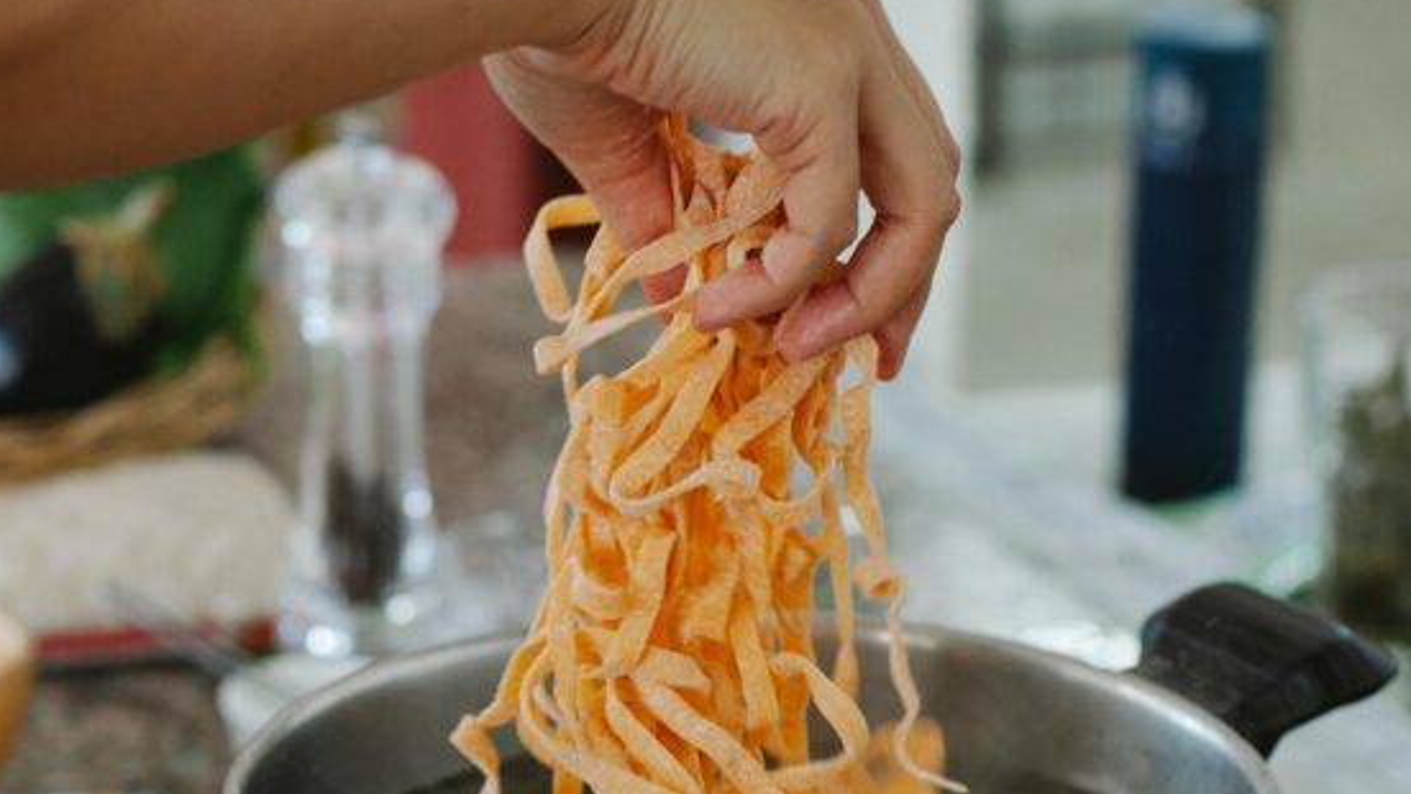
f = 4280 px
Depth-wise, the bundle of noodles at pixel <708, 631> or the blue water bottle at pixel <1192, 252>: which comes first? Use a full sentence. The nearer to the camera, of the bundle of noodles at pixel <708, 631> and the blue water bottle at pixel <1192, 252>, is the bundle of noodles.
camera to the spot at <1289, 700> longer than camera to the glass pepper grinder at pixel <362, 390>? no
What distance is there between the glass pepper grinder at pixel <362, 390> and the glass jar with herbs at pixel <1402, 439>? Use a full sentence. Measured in 3D, the distance from the glass pepper grinder at pixel <362, 390> to the glass jar with herbs at pixel <1402, 439> is 0.42 m.
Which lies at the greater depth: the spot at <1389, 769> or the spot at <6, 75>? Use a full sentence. Comparing how far the spot at <1389, 769> and the spot at <6, 75> are from the camera, the farther is the spot at <1389, 769>.
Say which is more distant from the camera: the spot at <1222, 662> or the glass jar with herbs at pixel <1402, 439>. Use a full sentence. In this photo, of the spot at <1222, 662> and the glass jar with herbs at pixel <1402, 439>, the more distant one is the glass jar with herbs at pixel <1402, 439>.
